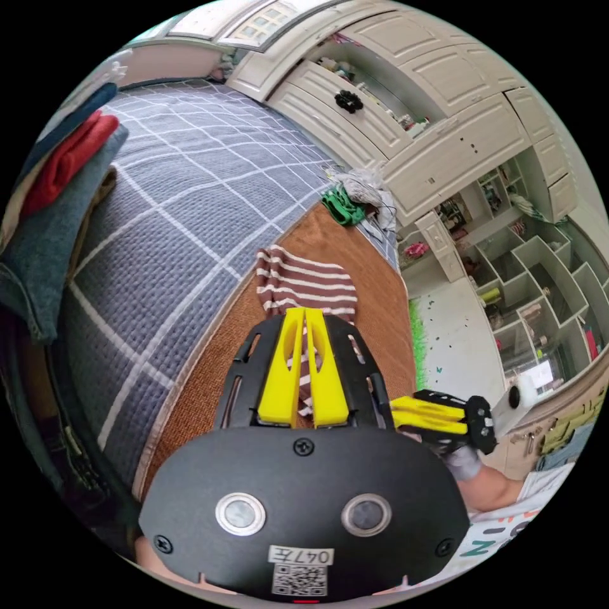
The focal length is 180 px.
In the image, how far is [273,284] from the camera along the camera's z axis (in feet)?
1.354

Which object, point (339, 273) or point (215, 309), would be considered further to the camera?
point (339, 273)

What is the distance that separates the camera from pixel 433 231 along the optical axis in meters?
1.502

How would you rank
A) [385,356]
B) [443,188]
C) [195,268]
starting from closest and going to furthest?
[195,268]
[385,356]
[443,188]

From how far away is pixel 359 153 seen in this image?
48.37 inches

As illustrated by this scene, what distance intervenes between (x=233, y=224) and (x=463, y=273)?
2674 millimetres

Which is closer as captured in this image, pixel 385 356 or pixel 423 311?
pixel 385 356

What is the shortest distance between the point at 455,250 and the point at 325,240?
1977 millimetres

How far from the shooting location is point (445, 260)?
1.762 meters

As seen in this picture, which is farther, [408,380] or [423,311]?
[423,311]

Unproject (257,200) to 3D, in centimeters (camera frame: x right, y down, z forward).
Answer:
(-16.3, -36.0, 51.5)

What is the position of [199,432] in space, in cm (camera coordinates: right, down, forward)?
(-15.6, 18.1, 19.5)

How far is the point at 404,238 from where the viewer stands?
1.757m

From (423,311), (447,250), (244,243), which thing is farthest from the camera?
(423,311)

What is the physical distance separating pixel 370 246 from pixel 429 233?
1.167m

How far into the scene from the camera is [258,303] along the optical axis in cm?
37.4

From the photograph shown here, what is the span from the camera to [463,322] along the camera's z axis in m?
1.592

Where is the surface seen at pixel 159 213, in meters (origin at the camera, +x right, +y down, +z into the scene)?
(-0.327, -0.212, 0.281)

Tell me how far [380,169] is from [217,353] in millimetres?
1892

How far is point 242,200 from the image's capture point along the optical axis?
0.470 m

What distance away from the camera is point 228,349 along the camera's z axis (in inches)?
11.65

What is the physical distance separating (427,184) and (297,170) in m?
1.352

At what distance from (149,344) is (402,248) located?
2.308 meters
